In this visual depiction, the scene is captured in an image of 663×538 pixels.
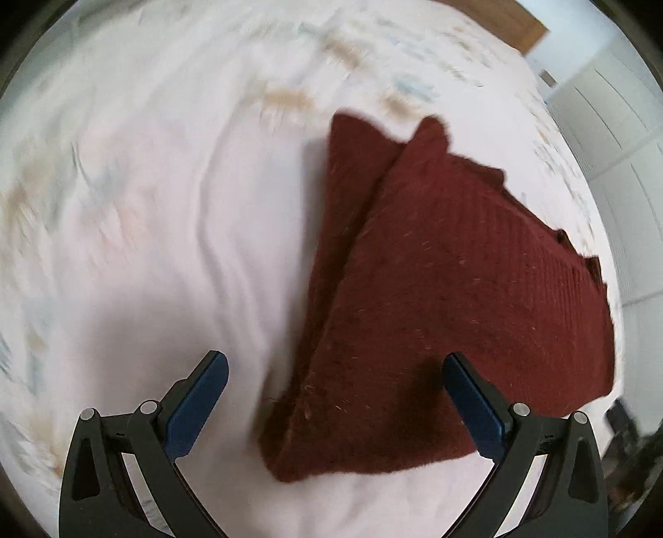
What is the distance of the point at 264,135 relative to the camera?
0.461ft

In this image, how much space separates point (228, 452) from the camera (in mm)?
90

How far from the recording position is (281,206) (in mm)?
132

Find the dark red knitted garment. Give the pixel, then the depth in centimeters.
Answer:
[435, 298], 13.1 centimeters

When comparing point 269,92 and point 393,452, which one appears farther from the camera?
point 269,92

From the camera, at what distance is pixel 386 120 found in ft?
0.601

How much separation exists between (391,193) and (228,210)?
0.091m

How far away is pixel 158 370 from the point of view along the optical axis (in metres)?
0.091

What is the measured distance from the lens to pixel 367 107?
0.595 feet

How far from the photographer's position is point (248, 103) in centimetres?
14.5

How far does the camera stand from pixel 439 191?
155 mm

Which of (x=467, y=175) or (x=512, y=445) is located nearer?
(x=512, y=445)

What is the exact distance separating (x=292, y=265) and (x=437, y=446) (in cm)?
12.4

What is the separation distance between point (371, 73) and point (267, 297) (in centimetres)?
25.9

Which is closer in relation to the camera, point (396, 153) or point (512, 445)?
point (512, 445)

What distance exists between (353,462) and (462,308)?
0.102 m

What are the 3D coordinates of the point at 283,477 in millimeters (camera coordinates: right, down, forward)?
(-24, 92, 91)

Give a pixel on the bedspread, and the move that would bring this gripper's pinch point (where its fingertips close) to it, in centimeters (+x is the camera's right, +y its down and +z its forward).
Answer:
(145,228), offset (-9.8, -6.2, -2.6)

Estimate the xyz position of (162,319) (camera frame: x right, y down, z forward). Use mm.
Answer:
(-80, 18, 98)
